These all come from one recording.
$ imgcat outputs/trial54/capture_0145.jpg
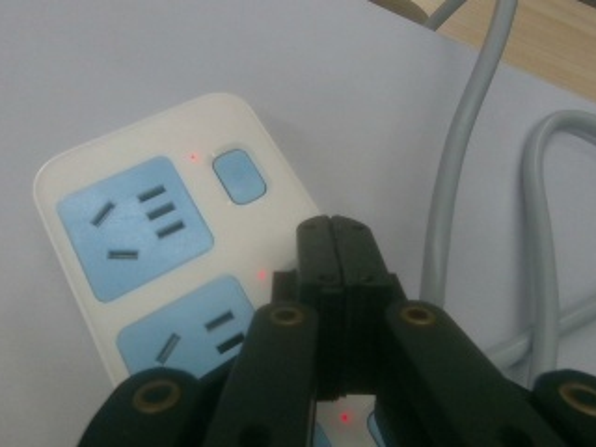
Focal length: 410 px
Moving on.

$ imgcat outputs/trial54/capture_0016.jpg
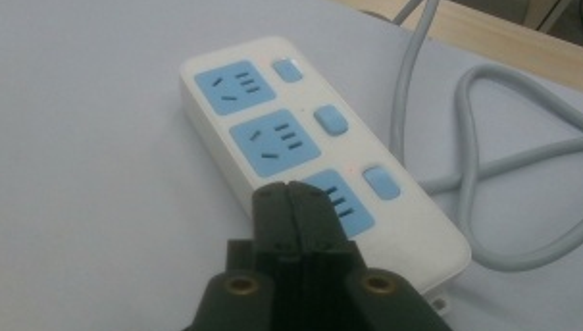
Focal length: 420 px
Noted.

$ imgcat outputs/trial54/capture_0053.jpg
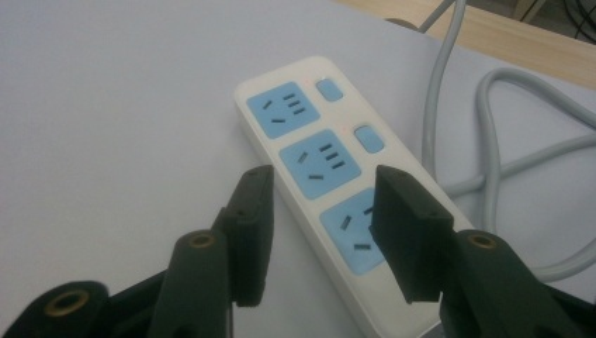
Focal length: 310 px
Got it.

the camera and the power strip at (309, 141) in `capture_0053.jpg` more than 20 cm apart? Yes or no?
No.
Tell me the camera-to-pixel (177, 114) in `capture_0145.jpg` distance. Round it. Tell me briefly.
Estimated at 13 cm.
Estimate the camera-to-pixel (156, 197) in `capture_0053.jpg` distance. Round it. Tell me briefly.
18 cm or so.
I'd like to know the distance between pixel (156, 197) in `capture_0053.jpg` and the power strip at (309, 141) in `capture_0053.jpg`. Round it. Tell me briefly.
Straight line: 10 cm.
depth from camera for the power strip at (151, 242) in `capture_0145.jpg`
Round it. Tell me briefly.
It's roughly 11 cm from the lens.
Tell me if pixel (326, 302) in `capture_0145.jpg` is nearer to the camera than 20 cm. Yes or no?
Yes.
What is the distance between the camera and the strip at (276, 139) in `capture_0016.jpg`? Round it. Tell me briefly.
It's 20 cm away.
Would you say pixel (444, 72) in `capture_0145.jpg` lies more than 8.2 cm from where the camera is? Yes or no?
Yes.
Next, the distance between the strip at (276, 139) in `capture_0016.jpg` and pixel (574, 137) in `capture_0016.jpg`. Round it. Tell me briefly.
Around 20 cm, point to point.
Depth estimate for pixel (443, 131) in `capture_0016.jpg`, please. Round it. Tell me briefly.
Close to 27 cm.
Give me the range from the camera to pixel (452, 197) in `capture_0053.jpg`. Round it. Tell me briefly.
Around 19 cm.
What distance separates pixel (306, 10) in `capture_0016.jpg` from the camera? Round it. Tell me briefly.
Close to 32 cm.
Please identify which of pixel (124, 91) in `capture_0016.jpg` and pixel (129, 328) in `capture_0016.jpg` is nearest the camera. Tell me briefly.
That's pixel (129, 328) in `capture_0016.jpg`.
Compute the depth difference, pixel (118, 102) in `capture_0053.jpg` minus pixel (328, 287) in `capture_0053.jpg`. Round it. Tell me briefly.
Looks like 6 cm.
